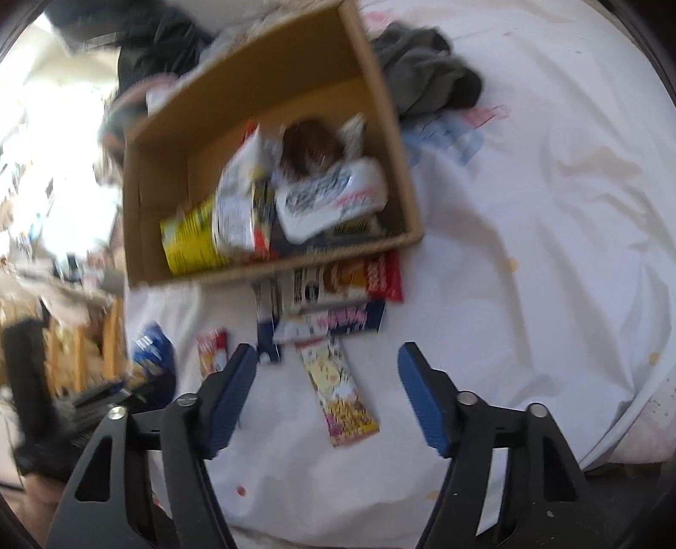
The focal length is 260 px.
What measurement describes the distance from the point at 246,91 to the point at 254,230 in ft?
0.519

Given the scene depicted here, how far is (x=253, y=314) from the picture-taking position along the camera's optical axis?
9.61 inches

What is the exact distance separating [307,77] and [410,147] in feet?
0.402

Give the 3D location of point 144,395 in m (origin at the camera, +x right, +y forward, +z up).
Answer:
(-0.148, 0.146, -0.093)

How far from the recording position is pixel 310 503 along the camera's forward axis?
159 millimetres

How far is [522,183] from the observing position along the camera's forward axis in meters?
0.170

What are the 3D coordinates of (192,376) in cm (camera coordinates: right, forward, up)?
(-16.8, 25.5, -11.8)

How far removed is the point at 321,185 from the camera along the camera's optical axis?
161 mm

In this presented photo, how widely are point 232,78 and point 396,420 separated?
317 mm

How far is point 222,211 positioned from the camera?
184mm

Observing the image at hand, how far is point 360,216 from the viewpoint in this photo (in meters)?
0.158

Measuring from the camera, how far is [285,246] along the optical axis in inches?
6.64

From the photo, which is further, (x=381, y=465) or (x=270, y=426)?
(x=270, y=426)

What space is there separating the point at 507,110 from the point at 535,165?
71 millimetres

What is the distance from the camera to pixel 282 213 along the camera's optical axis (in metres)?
0.160

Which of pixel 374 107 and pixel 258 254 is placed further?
pixel 374 107

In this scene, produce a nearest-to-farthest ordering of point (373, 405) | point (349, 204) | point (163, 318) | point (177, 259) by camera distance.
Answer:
1. point (349, 204)
2. point (373, 405)
3. point (177, 259)
4. point (163, 318)

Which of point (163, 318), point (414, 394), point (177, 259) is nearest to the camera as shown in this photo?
point (414, 394)

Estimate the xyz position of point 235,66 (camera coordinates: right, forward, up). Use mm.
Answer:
(-86, 162, 181)

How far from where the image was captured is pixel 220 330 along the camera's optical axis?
0.823 feet

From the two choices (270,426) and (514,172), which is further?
(270,426)

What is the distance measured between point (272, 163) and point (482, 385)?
225 mm

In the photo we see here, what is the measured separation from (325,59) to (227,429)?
268 mm
